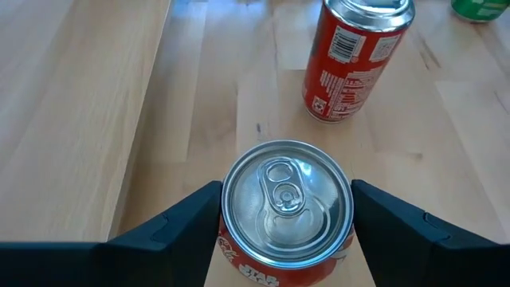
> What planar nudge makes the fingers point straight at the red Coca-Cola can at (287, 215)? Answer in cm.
Slide 0.1 cm to the right and 0.3 cm down.
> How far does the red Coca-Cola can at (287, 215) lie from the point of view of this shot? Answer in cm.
It's 9.9 cm away.
